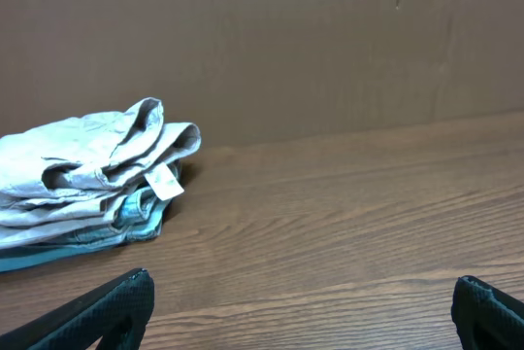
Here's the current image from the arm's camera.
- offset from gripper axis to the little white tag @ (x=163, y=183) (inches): left 7.2 and down 4.5
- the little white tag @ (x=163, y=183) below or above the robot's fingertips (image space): above
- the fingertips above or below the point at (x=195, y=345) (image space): above
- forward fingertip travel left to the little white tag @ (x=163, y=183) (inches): 11.3
